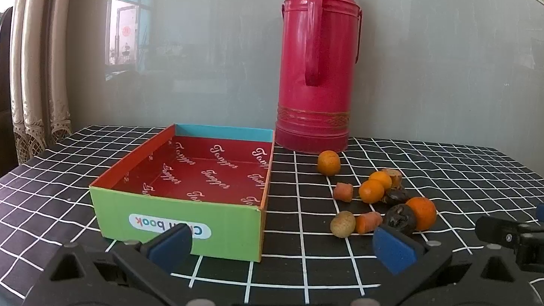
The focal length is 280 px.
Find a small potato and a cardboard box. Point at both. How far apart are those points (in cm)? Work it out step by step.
Small potato: at (343, 223), depth: about 26.7 cm
Cardboard box: at (206, 177), depth: about 37.8 cm
Gap in the image plane: about 17.1 cm
Depth gap = 37.8 - 26.7 = 11.1 cm
Straight-line distance = sqrt(gap in the image plane^2 + depth gap^2) = sqrt(17.1^2 + 11.1^2) = 20.4 cm
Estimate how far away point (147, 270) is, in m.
0.07
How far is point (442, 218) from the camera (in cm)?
31.0
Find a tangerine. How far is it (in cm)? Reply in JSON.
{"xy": [425, 209], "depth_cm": 27.9}
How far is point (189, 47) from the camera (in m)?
0.58
